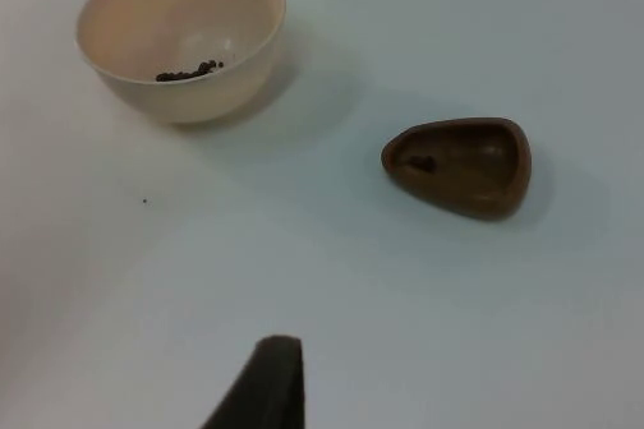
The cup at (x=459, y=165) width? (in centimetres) 6.5 centimetres.
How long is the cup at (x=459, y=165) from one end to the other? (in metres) 0.093 metres.
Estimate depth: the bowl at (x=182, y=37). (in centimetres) 61.1 centimetres.
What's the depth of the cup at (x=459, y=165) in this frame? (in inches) 20.2 inches.
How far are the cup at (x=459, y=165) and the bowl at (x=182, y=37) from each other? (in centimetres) 24.6 centimetres.
